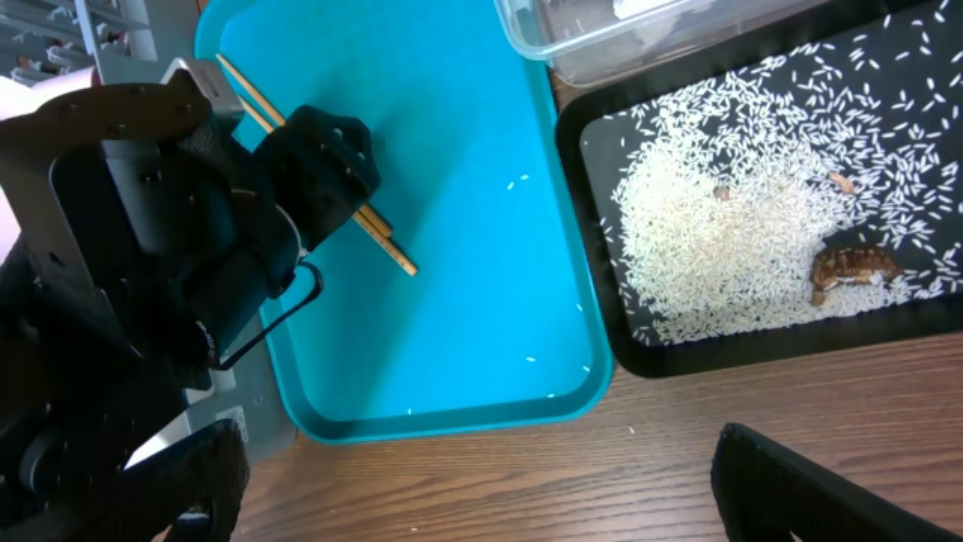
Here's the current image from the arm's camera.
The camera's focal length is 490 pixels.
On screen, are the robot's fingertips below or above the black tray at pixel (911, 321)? Below.
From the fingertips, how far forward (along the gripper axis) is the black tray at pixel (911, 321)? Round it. 17 centimetres.
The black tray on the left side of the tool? No.
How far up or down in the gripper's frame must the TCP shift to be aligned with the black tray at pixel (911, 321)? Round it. 7 centimetres down.
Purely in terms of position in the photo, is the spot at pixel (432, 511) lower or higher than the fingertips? Lower.
